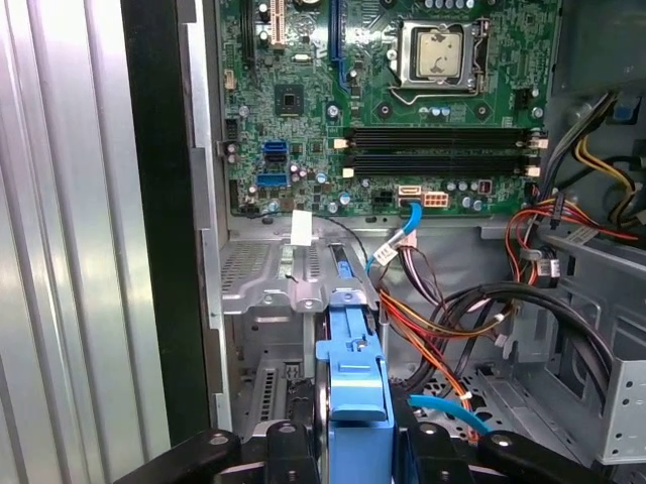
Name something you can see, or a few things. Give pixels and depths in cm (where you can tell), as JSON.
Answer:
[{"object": "thin blue data cable", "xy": [445, 407]}, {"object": "disk", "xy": [353, 407], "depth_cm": 12.3}]

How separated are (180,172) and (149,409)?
11.91 inches

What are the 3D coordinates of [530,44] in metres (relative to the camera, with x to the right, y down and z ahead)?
(0.154, -0.150, 0.293)

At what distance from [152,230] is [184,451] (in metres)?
0.086

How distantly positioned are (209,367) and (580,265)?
251 mm

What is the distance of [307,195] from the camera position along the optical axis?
0.310 metres

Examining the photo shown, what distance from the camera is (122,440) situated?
0.374 meters

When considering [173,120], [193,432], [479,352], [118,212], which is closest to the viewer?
[173,120]

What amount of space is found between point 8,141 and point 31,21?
0.090 metres

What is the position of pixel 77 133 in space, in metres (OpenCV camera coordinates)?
(-0.192, -0.088, 0.308)

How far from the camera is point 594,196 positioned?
33.3cm

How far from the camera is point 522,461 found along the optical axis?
98 mm

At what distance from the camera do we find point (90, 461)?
0.378m

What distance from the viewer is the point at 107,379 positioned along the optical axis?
14.13 inches

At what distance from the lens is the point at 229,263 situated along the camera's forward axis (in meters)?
0.253

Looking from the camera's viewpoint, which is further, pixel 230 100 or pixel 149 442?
pixel 149 442

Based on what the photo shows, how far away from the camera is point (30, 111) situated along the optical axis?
0.991 ft

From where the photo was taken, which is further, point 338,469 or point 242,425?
point 242,425
